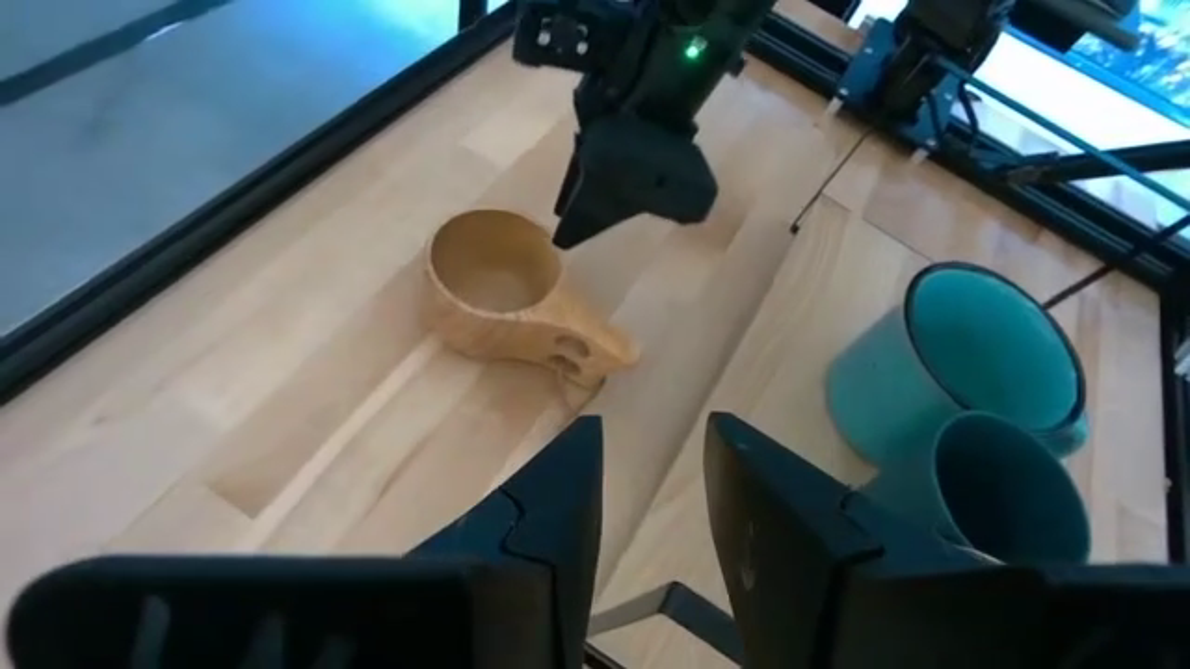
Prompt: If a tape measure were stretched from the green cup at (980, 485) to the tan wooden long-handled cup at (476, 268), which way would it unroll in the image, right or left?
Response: Left.

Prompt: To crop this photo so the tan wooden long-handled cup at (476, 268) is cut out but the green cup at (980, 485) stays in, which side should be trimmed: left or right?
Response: Left.

